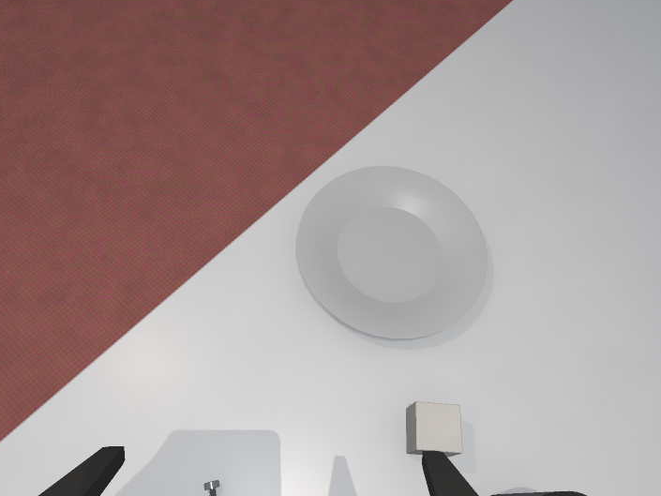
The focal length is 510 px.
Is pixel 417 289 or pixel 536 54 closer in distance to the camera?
pixel 417 289

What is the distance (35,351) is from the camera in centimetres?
103.4

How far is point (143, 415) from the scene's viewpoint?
408mm

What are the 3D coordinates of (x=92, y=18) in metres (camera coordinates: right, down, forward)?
(-0.686, -0.662, 1.463)

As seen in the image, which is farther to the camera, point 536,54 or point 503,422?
point 536,54

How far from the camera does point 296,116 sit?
136.9cm

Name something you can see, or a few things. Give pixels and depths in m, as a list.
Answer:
- plate [392,252]: 0.491 m
- cube [433,428]: 0.390 m

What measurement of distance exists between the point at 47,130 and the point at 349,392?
1.189 meters

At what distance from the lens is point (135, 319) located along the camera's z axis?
42.61 inches

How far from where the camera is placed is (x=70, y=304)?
3.556 feet

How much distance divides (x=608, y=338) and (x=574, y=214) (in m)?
0.135

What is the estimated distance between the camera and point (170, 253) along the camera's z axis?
1157 mm

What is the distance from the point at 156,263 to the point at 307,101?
0.600 m

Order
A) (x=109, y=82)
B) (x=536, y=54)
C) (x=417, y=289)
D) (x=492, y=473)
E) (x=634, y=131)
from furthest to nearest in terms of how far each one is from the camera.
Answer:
(x=109, y=82) → (x=536, y=54) → (x=634, y=131) → (x=417, y=289) → (x=492, y=473)

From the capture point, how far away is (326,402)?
42.6cm

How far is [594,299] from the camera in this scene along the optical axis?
0.493 metres

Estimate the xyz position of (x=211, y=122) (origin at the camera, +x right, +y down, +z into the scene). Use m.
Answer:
(-0.313, -0.330, 1.335)

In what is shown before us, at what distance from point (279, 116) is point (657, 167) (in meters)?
0.973
